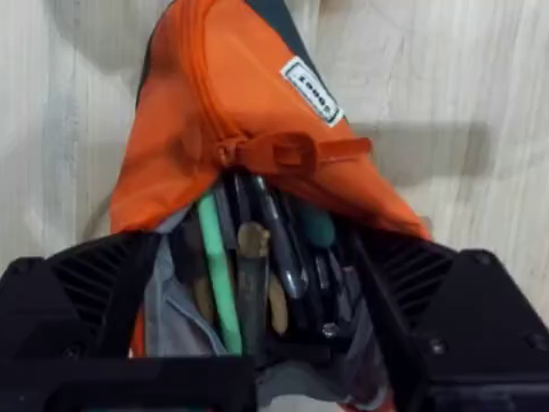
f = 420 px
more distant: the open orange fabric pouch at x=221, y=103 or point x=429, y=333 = The open orange fabric pouch at x=221, y=103.
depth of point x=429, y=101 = 23.7cm.
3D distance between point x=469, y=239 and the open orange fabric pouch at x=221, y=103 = 16.7cm.
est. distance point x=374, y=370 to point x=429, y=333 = 9.3cm.
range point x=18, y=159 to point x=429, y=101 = 25.0cm.
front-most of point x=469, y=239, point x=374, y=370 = Point x=374, y=370.
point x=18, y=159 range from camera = 25.6cm.
